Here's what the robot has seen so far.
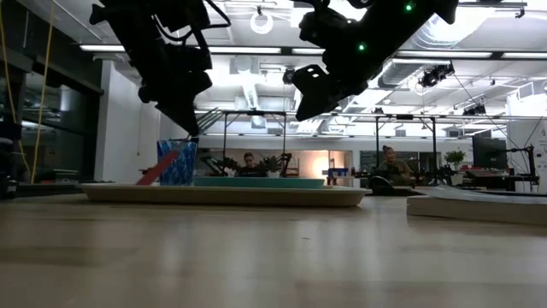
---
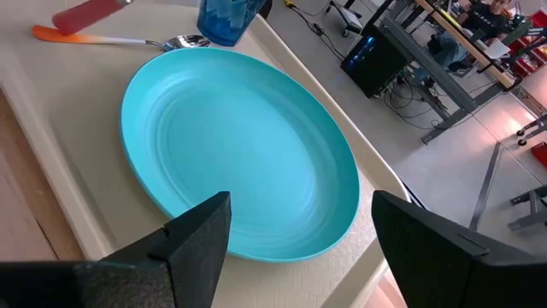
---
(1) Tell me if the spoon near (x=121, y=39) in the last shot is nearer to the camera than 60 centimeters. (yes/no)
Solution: yes
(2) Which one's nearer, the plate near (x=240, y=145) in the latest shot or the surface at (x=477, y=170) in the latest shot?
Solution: The plate near (x=240, y=145) in the latest shot is nearer.
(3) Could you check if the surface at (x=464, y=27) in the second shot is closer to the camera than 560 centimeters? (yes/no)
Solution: yes
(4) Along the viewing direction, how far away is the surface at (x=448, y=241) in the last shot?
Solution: Roughly 7 centimeters.
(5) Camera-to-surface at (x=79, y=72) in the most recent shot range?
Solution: About 25 centimeters from the camera.
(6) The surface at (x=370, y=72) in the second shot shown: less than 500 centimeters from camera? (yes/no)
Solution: yes
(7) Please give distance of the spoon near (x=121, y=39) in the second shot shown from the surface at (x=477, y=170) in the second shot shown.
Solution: Straight line: 352 centimeters.
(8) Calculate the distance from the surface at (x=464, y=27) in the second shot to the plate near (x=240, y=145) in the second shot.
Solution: Around 296 centimeters, point to point.
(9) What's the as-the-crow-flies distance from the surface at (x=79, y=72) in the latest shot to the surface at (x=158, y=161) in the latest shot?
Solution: ~12 centimeters
